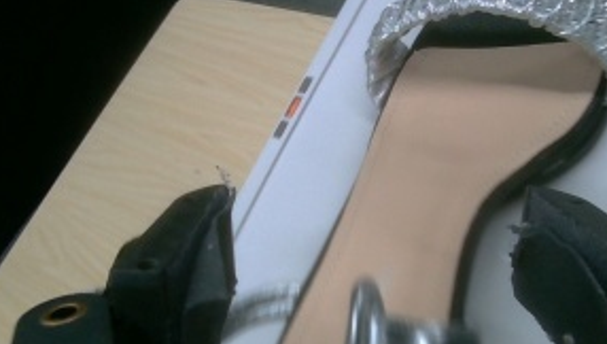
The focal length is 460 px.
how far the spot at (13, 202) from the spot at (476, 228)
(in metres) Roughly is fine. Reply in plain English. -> Taking depth into account, the spot at (13, 202) and the spot at (476, 228) are 1.01 metres apart.
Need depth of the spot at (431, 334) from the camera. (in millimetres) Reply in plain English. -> In camera coordinates, the spot at (431, 334) has a depth of 116 millimetres.
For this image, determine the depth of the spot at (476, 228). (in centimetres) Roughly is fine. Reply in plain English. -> The estimated depth of the spot at (476, 228) from the camera is 14 centimetres.
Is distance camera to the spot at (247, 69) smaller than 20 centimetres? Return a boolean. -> False
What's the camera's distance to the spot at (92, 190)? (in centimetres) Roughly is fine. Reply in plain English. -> In this image, the depth of the spot at (92, 190) is roughly 53 centimetres.
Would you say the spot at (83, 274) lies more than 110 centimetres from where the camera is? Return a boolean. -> False
